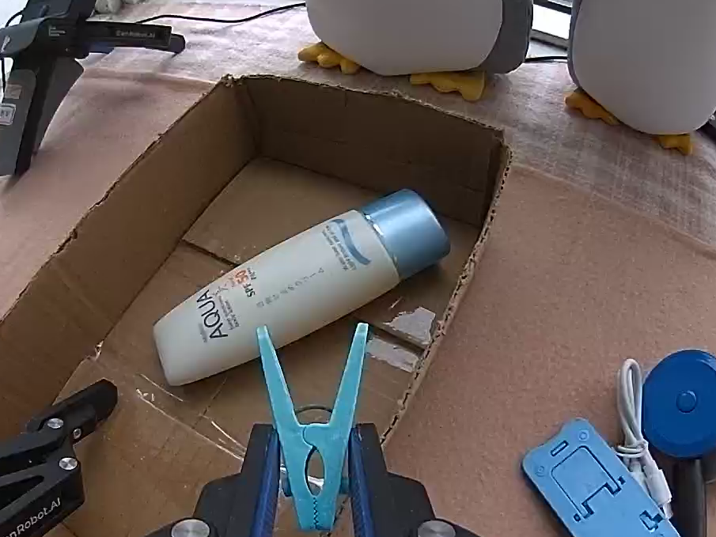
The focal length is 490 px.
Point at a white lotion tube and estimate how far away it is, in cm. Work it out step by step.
Position in the image: (299, 286)
Endpoints: (160, 356), (434, 217)
Span in pixels = sqrt((434 - 160)^2 + (356 - 217)^2) = 307 px
Actual span ≈ 14.0 cm
Distance = focal length * actual span / span in pixels = 490 * 14.0 / 307 = 22.3 cm
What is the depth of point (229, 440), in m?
0.212
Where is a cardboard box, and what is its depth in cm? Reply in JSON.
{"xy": [263, 157], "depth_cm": 29.9}
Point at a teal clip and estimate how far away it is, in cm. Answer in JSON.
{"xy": [299, 440], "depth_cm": 11.8}
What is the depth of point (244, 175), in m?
0.292
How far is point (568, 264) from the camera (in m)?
0.236
